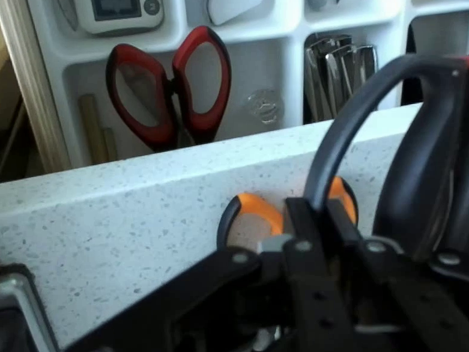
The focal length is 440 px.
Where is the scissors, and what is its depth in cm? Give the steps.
Position in the image: (163, 136)
Endpoints: (112, 104), (231, 78)
Span in pixels = sqrt((231 - 112)^2 + (104 - 78)^2) = 122 px
Physical span ≈ 9.1 cm
Distance from the camera = focal length * physical span / span in pixels = 440 * 9.1 / 122 = 32.8 cm
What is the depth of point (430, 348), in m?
0.082
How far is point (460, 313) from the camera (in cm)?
9.2
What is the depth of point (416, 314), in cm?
9.2
